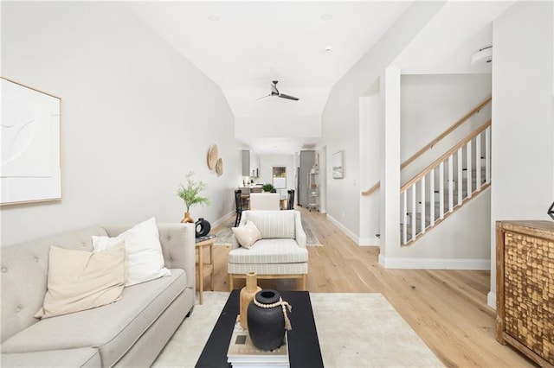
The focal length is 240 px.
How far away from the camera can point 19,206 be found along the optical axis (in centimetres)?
151

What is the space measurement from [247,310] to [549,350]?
1.74m

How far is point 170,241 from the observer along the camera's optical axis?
78.0 inches

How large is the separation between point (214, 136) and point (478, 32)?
459 cm

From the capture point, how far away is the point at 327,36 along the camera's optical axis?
3.31 metres

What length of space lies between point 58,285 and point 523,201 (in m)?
3.24

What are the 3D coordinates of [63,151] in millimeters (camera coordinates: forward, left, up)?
(1797, 1614, 245)

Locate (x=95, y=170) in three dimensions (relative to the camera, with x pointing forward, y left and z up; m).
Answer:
(2.11, 1.61, 0.12)

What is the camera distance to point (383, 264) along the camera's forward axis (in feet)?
10.3

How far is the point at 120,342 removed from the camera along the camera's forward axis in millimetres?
1151

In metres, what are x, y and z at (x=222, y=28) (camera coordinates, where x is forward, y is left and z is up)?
(3.12, 0.71, 2.05)

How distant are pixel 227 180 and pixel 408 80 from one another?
4.71m

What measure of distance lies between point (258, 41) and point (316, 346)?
370cm

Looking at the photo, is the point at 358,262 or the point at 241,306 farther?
the point at 358,262

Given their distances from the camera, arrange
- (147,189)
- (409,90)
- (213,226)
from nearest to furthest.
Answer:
(147,189)
(409,90)
(213,226)

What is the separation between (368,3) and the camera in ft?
8.55

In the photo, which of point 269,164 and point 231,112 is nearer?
point 231,112

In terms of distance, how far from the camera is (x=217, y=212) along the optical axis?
5.63 m

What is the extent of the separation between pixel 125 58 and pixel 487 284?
4555 mm

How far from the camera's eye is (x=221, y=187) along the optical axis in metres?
5.98

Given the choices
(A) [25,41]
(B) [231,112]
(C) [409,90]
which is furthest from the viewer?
(B) [231,112]

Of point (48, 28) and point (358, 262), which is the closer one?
point (48, 28)

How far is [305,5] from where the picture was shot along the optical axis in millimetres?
2674
